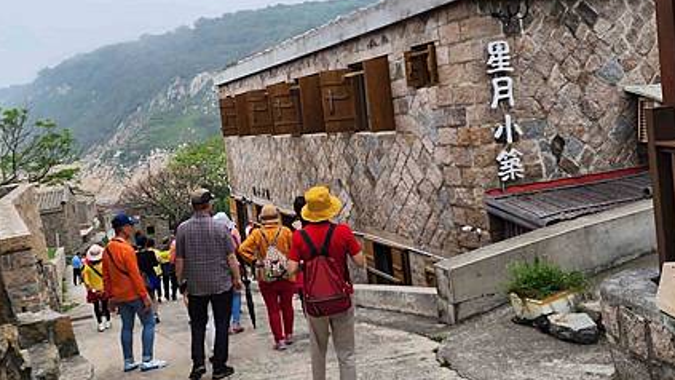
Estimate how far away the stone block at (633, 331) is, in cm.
388.7
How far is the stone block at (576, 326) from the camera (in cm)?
517.2
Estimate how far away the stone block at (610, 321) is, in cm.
412.1
